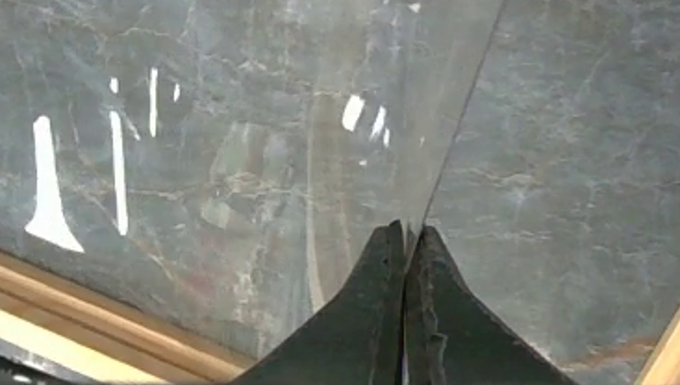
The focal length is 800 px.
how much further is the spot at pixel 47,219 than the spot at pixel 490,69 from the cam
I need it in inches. My estimate is 3.2 in.
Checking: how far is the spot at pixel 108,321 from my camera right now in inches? That's 12.2 in.
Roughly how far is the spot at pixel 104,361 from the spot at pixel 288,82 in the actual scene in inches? Just about 5.3 in.
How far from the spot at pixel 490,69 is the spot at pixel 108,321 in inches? Roughly 7.0 in in a straight line.
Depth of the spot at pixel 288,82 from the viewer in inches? 9.4 in.
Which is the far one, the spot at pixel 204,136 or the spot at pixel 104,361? The spot at pixel 104,361 is more distant.
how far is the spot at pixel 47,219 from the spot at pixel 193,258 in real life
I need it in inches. They're about 2.3 in apart.
